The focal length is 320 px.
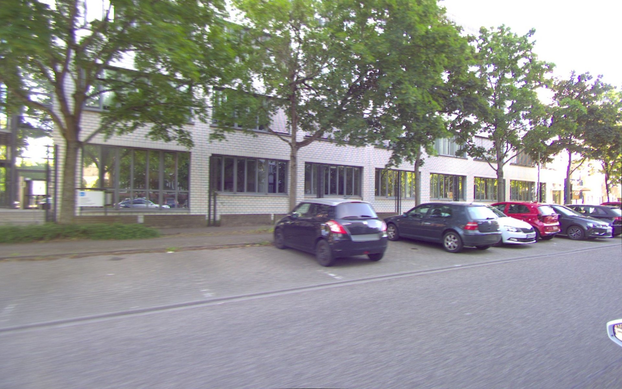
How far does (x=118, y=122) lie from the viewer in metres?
14.8

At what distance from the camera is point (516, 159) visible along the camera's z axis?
32549 millimetres

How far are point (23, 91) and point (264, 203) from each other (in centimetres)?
1116

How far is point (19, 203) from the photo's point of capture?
1421cm

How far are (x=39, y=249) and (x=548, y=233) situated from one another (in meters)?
16.9

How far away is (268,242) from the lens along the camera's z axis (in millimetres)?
9949

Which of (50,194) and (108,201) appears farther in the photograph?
(108,201)

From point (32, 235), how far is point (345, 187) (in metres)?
18.8

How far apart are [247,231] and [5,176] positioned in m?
12.8

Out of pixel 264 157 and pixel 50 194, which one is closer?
pixel 50 194

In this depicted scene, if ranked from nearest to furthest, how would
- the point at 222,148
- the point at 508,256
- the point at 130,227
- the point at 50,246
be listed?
the point at 50,246
the point at 508,256
the point at 130,227
the point at 222,148

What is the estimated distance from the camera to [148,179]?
620 inches

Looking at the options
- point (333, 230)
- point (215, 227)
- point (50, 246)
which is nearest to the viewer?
point (333, 230)

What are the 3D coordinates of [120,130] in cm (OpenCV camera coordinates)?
(-793, -262, 1311)

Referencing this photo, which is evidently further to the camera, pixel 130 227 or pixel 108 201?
pixel 108 201

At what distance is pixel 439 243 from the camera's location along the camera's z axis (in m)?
10.8

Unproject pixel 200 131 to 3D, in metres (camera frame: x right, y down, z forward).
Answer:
(-5.91, -3.25, 16.64)

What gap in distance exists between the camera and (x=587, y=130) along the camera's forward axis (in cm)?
2263

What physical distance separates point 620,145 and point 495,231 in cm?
2362

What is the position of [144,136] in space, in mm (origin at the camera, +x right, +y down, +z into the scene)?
(-8118, -2797, 15363)

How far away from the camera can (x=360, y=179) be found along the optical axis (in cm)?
2219

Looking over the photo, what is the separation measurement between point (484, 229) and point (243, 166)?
16.7m

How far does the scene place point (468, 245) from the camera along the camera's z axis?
34.7 feet
